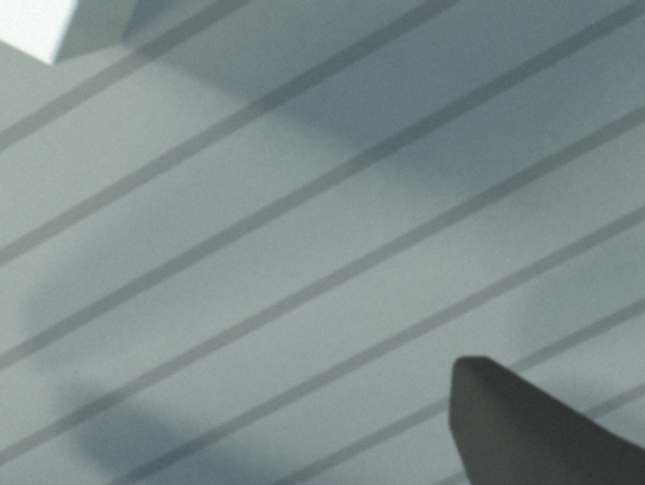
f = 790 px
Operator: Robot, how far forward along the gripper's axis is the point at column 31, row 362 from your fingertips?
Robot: 10 millimeters
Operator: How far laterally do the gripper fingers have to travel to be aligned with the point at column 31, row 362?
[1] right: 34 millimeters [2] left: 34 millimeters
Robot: [2] left: 34 millimeters
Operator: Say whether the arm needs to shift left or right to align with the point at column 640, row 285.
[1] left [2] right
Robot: [2] right
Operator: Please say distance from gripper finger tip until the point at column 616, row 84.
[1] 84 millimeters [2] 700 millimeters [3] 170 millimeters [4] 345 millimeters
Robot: [1] 84 millimeters
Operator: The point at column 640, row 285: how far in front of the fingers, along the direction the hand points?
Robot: 12 millimeters
